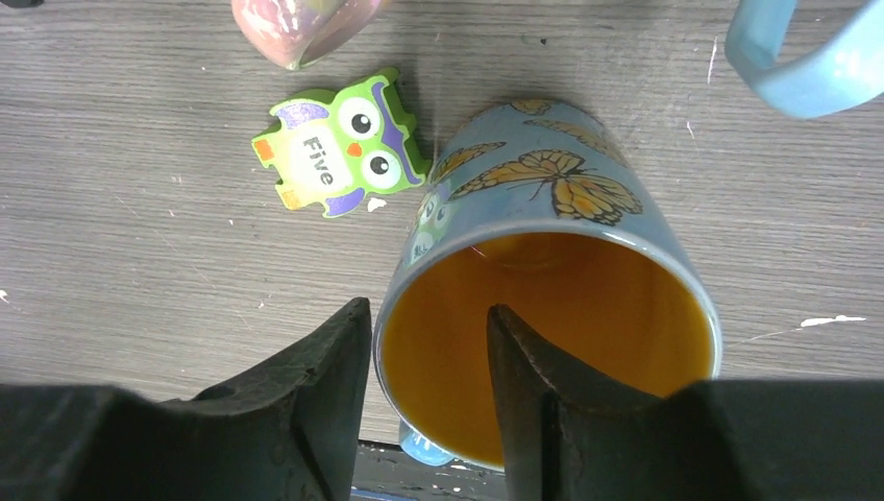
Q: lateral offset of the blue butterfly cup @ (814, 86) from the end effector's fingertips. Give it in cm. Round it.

Roughly 8 cm to the right.

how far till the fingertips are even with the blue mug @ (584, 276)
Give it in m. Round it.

Something like 0.04 m.

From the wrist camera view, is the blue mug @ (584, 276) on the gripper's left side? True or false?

false

